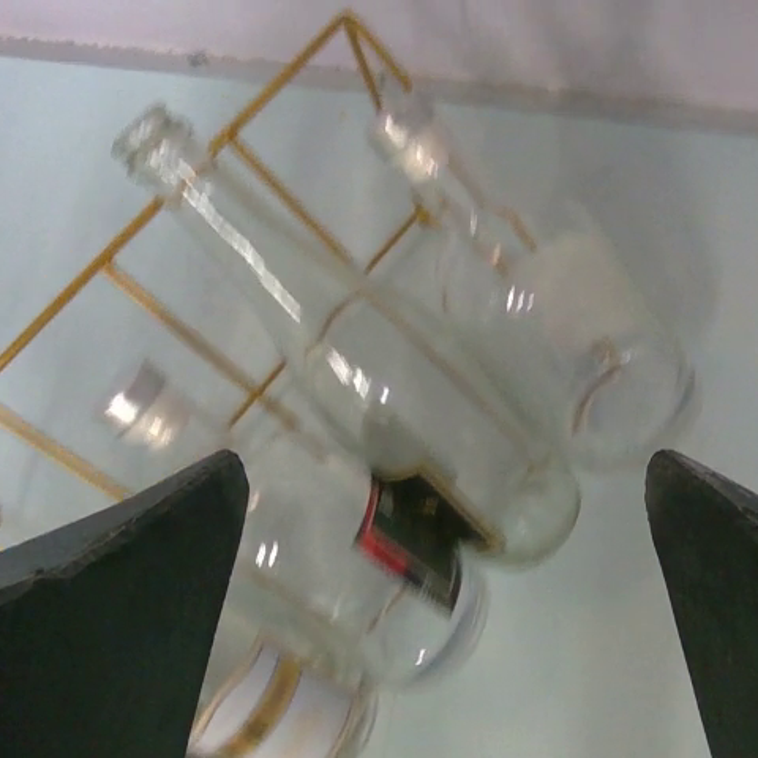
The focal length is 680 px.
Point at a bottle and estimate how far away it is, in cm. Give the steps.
Location: (408, 401)
Edge pixels: (143, 115), (545, 557)
Span in the image = √((545 - 143)² + (557 - 115)²) = 597 px
Real span ≈ 30.2 cm
Depth = focal length × real span / span in the image = 680 × 30.2 / 597 = 34.4 cm
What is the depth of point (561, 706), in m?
0.425
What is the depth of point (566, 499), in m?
0.405
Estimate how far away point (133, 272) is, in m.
0.557
